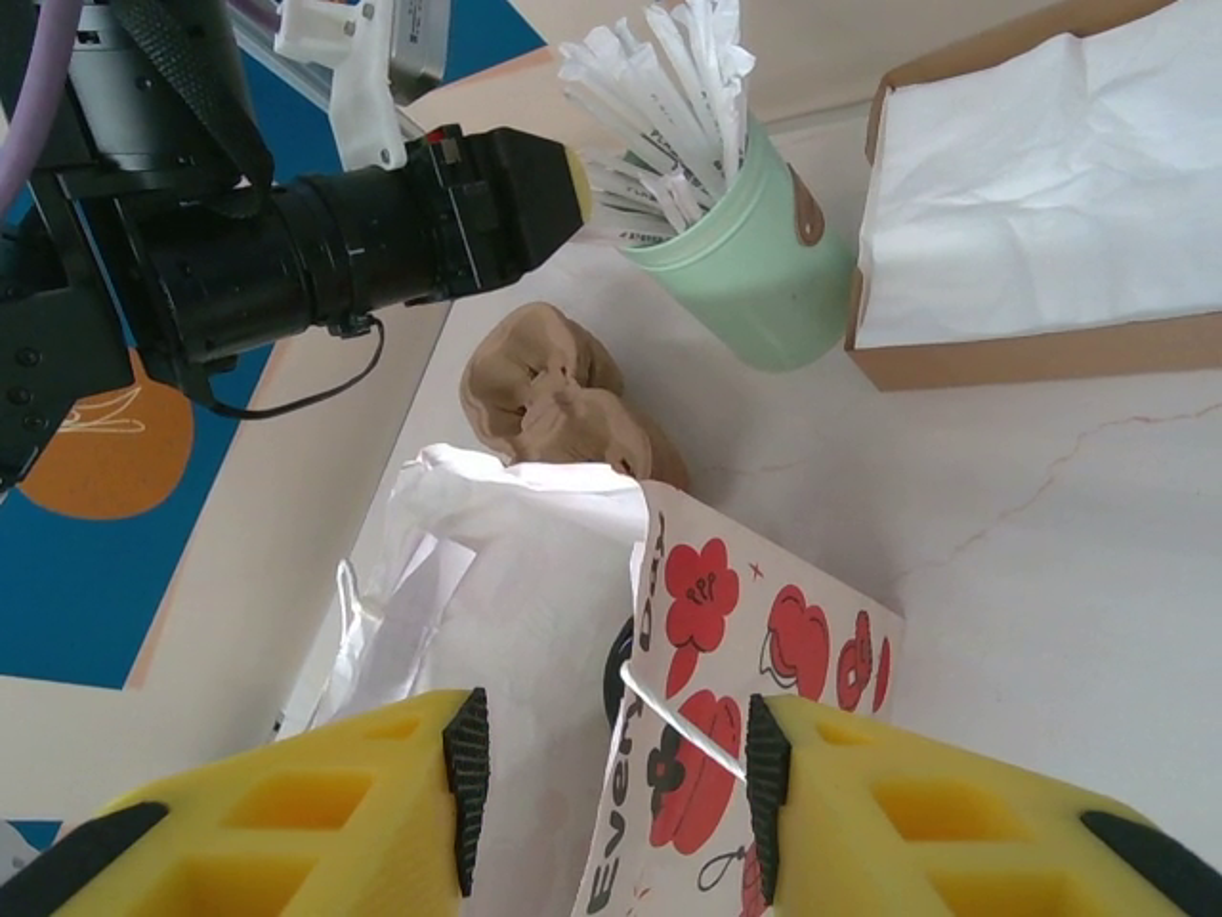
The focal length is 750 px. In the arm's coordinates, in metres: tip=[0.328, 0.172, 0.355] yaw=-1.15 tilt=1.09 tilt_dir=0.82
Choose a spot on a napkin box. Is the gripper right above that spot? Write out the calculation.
Napkin box: pixel (1165, 344)
Going straight down, the gripper lands at: (1072, 820)
Error right in the image ≈ 0.096 m
Error up in the image ≈ 0.202 m
Image right, in the arm's axes = (cos(yaw), sin(yaw)) = (cos(-1.15), sin(-1.15)) = (0.408, -0.913)
Image up, in the arm's axes = (-sin(yaw), cos(yaw)) = (0.913, 0.408)
Move = error right * image right + error up * image up = 0.096 * (0.408, -0.913) + 0.202 * (0.913, 0.408) = (0.224, -0.005) m
New position = tip + move = (0.328, 0.172) + (0.224, -0.005) = (0.552, 0.167) m
Distance to move = sqrt(0.224^2 + (-0.005)^2) = 0.224 m
Lined up (within 0.02 m)? 0.224 >= 0.02, so no
